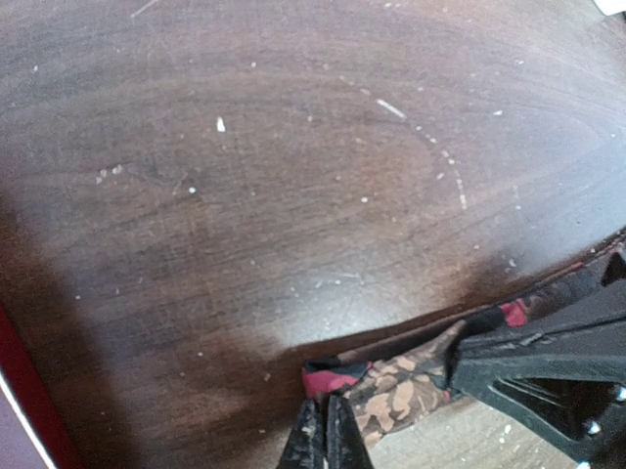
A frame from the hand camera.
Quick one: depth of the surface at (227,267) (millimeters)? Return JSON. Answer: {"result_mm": 94}
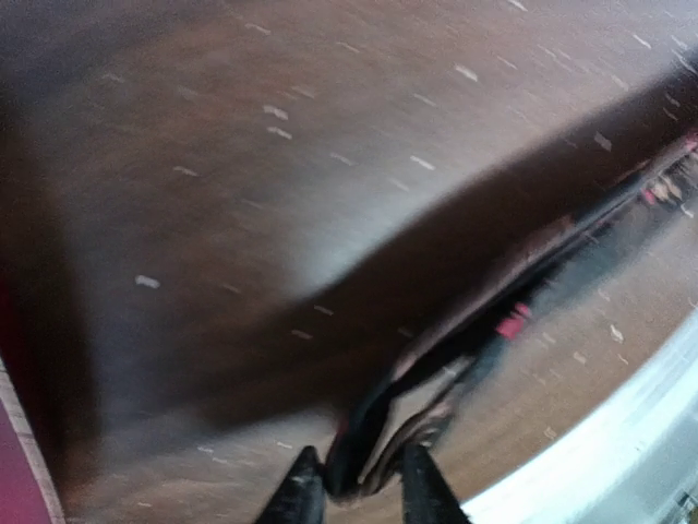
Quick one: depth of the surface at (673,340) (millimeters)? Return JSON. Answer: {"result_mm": 195}
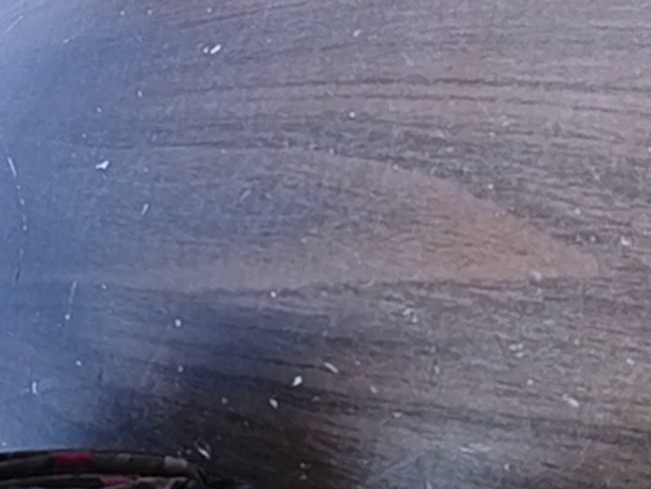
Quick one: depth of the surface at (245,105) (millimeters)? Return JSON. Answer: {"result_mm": 137}
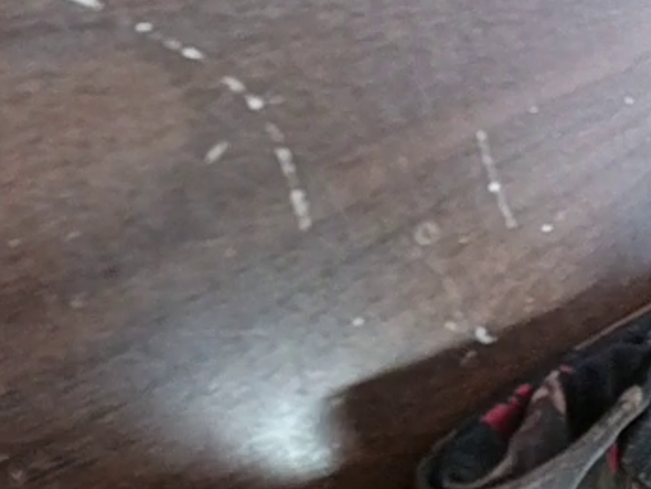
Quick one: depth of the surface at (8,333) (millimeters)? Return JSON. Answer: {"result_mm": 73}
